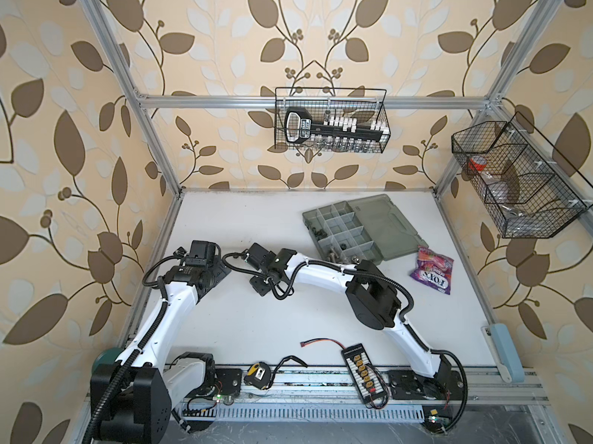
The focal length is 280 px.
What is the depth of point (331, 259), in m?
0.980
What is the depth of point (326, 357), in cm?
80.2
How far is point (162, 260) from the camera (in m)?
0.752
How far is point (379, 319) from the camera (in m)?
0.555
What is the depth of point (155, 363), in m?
0.420
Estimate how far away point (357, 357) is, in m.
0.780
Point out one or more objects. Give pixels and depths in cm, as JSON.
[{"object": "grey compartment organizer box", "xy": [374, 225], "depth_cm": 109.0}, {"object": "black charger board", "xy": [355, 356], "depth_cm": 77.9}, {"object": "red black cable", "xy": [306, 342], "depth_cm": 82.7}, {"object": "yellow black tape measure", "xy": [258, 371], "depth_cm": 75.0}]
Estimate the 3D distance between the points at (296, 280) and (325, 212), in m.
0.506
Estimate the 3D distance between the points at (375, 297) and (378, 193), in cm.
71.2
